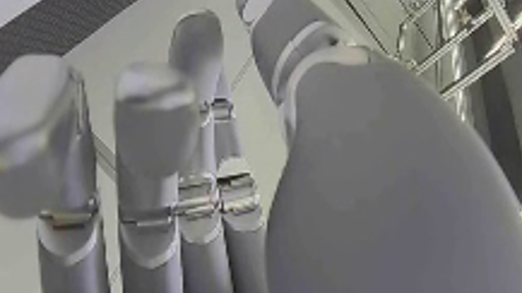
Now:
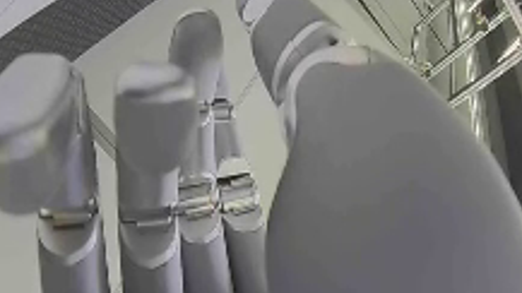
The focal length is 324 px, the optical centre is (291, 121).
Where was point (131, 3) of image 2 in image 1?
[105, 9]
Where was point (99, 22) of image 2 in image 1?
[73, 29]
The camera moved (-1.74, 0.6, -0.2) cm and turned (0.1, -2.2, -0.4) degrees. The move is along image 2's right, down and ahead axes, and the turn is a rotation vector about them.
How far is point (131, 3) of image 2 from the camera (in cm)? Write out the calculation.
In image 1: (105, 9)
Lens distortion: too large to triangulate
Depth by eye ~ 39.6 cm
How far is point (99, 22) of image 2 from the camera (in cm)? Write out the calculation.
In image 1: (73, 29)
Lens distortion: too large to triangulate
Depth by eye ~ 34.9 cm
